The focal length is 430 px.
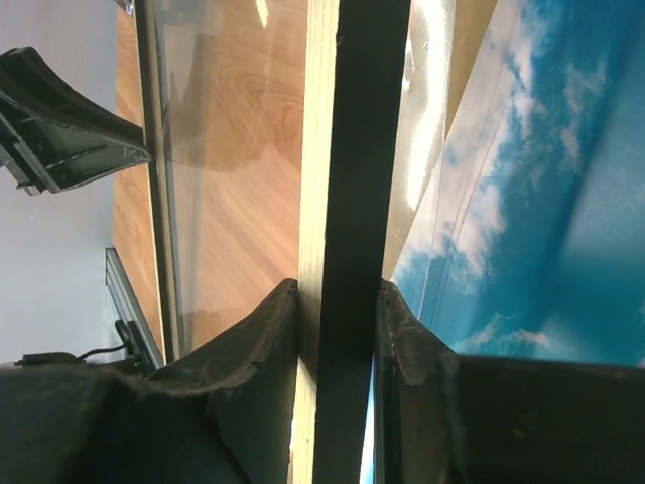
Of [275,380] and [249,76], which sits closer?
[275,380]

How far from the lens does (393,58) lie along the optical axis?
0.103 metres

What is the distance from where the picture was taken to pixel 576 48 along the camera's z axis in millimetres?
127

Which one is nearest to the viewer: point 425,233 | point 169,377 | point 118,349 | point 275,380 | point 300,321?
point 169,377

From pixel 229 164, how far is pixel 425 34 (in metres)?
0.220

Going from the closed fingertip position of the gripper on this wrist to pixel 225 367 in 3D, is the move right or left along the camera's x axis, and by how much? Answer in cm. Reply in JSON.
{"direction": "left", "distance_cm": 2.0}

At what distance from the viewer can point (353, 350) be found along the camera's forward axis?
12.8 cm

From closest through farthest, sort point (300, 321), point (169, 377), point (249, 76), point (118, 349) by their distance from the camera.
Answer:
point (169, 377) → point (300, 321) → point (249, 76) → point (118, 349)

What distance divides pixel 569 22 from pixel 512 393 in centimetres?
14.1

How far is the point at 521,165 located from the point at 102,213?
81.3 cm

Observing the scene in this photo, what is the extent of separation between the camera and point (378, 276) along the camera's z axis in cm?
12.3

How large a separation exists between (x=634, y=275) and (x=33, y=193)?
419mm

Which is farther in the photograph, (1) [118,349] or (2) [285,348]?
(1) [118,349]

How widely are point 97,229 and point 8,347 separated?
0.911 ft

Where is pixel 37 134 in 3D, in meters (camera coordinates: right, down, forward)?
(-0.226, -0.085, 0.355)

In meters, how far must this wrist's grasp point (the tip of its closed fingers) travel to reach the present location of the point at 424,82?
0.097

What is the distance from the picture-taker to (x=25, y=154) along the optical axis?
1.172ft

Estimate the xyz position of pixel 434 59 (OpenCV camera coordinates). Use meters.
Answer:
(0.046, -0.074, 0.173)

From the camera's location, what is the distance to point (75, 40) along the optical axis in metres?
0.663

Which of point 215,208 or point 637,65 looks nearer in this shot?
point 637,65

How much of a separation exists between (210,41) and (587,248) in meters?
0.337

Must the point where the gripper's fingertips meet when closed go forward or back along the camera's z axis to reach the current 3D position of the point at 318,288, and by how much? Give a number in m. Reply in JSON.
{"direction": "back", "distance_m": 0.030}

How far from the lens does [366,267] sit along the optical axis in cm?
12.1

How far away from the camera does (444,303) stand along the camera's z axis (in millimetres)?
178

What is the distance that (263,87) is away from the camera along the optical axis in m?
0.300

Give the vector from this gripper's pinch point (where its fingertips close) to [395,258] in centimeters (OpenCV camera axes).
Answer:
(3.1, -0.9, 5.1)

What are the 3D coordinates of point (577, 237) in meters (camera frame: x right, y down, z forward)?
(0.081, -0.001, 0.132)
